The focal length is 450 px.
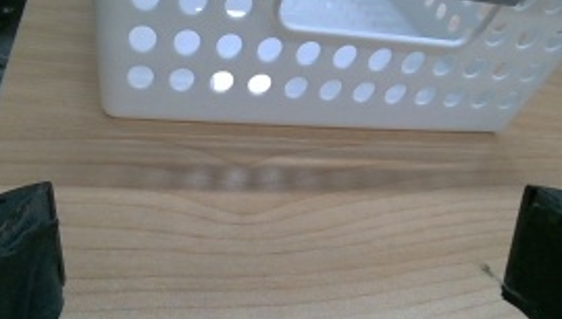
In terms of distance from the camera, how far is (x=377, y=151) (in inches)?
8.03

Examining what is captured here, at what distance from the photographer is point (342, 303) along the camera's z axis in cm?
14.1

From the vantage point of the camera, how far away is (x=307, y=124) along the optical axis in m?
0.20

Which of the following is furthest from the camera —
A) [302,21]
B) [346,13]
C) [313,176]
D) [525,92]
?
[346,13]

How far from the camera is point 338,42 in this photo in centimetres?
17.1

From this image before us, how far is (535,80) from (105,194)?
189mm

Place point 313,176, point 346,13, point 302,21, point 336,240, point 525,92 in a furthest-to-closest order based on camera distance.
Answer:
point 346,13 → point 302,21 → point 525,92 → point 313,176 → point 336,240

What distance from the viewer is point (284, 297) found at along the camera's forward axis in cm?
13.7

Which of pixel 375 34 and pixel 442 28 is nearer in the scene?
pixel 375 34

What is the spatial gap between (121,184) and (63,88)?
60 mm

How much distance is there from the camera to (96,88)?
0.19 meters

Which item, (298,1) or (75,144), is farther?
(298,1)

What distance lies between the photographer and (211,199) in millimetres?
158

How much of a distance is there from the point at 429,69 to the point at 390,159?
4.0cm

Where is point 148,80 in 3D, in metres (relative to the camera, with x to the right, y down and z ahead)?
(-0.049, -0.029, 0.164)

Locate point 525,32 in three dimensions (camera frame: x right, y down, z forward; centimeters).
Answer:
(9.5, -4.9, 19.0)

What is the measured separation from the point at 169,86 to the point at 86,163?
42 millimetres

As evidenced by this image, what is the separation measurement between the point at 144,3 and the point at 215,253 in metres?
0.08

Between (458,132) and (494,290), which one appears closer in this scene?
(494,290)

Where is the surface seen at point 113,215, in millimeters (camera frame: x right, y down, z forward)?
(-55, 18, 142)

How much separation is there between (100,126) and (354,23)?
17.4cm

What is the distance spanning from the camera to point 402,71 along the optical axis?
190 millimetres

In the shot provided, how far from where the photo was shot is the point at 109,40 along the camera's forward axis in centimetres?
15.0
